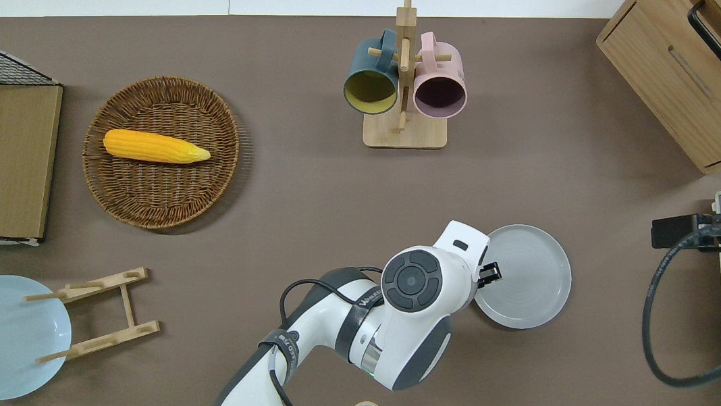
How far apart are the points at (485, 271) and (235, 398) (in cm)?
41.3
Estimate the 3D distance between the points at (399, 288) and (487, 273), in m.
0.261
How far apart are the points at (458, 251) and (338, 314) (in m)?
0.187
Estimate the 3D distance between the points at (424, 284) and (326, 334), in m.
0.151
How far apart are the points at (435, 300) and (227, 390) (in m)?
0.222
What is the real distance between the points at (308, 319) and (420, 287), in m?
0.143
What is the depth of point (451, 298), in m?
0.544
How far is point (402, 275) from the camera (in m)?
0.519
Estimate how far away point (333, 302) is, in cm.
56.8
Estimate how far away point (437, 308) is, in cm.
52.0
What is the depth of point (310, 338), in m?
0.543
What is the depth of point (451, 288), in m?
0.535
